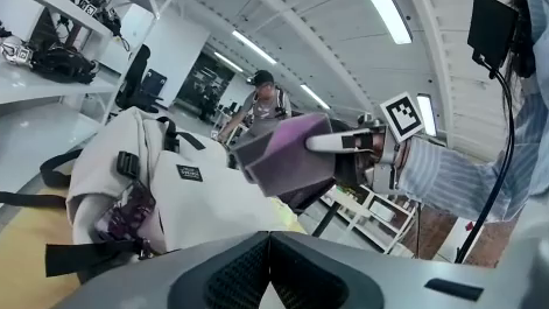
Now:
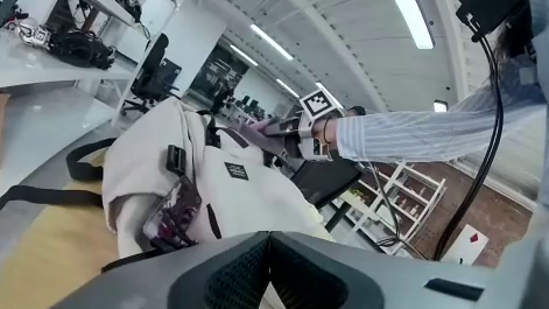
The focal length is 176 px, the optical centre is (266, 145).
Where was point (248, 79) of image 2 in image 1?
[235, 85]
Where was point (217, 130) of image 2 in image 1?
[176, 135]
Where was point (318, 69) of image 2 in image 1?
[302, 71]
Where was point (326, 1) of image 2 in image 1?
[304, 4]
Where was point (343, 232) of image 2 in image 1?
[338, 231]
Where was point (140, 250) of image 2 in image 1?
[91, 242]
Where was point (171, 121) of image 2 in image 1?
[128, 129]
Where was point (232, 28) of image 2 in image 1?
[215, 36]
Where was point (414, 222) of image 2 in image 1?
[408, 215]
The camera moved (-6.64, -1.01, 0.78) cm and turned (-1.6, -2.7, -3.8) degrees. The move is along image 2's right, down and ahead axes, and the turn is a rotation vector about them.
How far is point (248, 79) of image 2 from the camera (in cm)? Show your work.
Match in image 1: (235, 85)
Lens distortion: small
Without the rotation = (235, 85) rotated by (1.6, 2.7, 3.8) degrees = (247, 78)
Shift in x = 247 - 248 = -1 px, too small to triangulate
Depth ≈ 451.8 cm
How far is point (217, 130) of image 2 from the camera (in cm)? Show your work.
Match in image 1: (176, 135)
Lens distortion: too large to triangulate
Depth ≈ 32.2 cm
